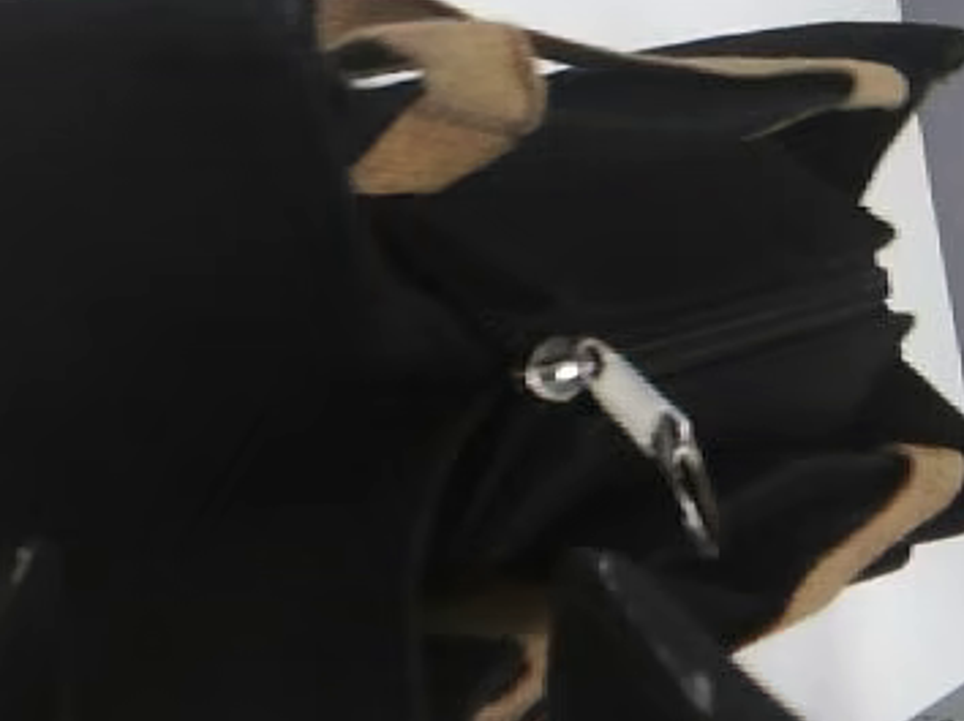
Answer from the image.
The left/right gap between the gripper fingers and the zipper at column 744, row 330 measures 77 mm to the right.
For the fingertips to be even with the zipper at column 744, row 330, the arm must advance 117 mm.
